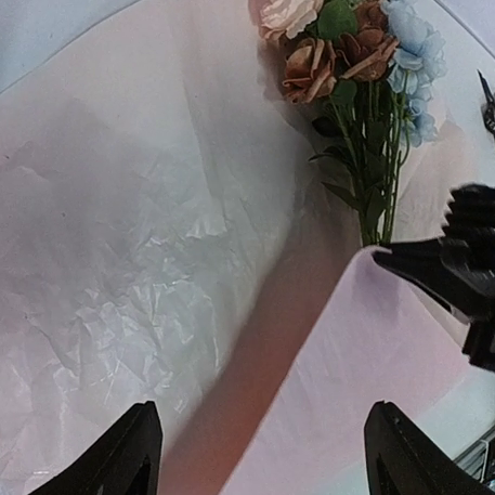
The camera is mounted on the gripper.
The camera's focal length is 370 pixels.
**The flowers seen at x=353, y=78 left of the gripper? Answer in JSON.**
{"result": false}

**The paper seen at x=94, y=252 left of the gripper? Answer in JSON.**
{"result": true}

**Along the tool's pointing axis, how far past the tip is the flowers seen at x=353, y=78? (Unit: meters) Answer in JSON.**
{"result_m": 0.220}

